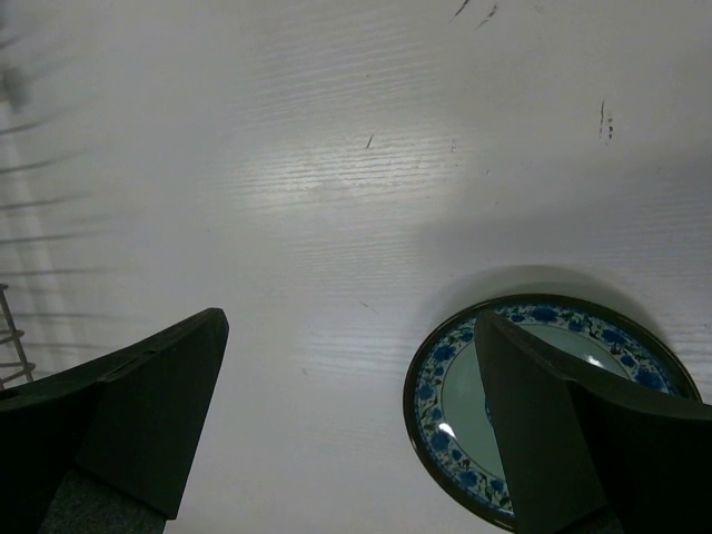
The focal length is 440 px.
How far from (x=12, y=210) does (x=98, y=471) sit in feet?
1.29

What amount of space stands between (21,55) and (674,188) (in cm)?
43.1

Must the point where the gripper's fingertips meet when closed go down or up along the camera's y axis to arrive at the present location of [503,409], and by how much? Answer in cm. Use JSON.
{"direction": "down", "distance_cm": 2.1}

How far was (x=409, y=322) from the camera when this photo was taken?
0.26 meters

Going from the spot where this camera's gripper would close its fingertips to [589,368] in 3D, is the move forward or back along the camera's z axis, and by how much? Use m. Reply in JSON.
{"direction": "back", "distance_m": 0.056}

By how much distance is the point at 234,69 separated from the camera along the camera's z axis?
0.26 meters

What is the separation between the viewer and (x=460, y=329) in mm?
241

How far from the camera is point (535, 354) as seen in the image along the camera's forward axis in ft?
0.33

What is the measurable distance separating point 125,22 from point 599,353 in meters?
0.35

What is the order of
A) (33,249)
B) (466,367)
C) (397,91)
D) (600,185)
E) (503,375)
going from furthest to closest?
1. (33,249)
2. (466,367)
3. (397,91)
4. (600,185)
5. (503,375)

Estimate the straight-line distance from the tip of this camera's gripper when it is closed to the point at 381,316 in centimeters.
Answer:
12.1

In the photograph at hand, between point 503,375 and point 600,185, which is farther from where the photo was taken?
point 600,185

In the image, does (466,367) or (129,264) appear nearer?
(466,367)

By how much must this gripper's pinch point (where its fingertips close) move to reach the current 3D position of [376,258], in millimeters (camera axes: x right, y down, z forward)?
(12, -22, 111)

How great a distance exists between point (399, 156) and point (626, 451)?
19.7cm

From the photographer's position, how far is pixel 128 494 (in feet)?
0.29

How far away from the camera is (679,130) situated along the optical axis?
0.627 ft

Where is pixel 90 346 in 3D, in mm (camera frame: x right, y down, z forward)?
(-241, 72, 379)

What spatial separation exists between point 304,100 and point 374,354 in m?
0.16

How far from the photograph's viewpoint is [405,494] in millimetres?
297

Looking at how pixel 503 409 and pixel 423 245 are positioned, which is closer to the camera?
pixel 503 409

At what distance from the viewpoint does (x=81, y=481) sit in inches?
2.95

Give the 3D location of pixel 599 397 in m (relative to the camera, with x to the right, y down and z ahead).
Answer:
(0.040, 0.023, 0.074)

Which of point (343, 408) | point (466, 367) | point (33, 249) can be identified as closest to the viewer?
point (466, 367)

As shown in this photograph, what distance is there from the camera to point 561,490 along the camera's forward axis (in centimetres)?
8.3

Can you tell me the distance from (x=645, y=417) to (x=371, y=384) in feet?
0.77

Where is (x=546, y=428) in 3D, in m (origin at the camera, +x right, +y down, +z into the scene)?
(0.038, 0.034, 0.090)
